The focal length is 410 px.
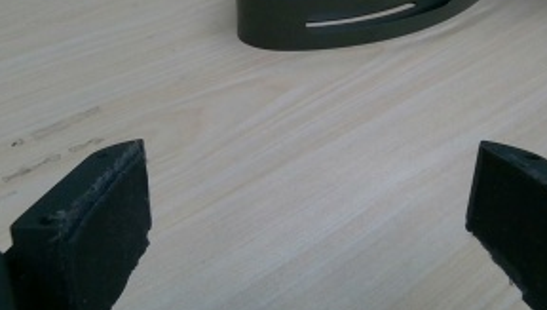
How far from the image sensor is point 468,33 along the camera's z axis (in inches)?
11.54

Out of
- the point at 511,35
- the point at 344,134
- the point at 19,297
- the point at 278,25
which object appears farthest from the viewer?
the point at 511,35

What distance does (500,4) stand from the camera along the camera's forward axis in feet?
1.045

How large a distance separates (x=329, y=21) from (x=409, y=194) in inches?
5.47

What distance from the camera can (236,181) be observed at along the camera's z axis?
20.9 centimetres

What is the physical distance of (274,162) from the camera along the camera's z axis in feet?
0.712

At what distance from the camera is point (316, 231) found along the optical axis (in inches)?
7.48

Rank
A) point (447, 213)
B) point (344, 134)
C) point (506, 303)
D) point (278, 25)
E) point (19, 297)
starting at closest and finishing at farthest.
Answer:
point (19, 297)
point (506, 303)
point (447, 213)
point (344, 134)
point (278, 25)

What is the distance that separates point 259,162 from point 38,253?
0.514 feet

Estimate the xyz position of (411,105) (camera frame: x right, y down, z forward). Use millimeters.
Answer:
(82, -30, 244)

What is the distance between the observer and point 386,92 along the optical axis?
9.94 inches

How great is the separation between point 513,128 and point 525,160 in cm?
16.8

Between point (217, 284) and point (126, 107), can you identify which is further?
point (126, 107)

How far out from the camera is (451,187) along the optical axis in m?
0.204

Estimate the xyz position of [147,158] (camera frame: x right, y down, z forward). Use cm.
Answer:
(-6.8, 0.2, 22.1)

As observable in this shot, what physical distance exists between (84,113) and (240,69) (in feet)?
0.328

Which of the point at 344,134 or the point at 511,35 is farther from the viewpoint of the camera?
the point at 511,35

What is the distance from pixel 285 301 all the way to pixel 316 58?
0.546ft

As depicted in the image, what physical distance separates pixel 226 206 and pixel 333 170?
0.057m

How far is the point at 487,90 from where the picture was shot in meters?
0.251

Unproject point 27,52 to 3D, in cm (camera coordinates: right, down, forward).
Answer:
(-17.6, -7.4, 28.9)

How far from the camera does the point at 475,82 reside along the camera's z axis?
256 millimetres
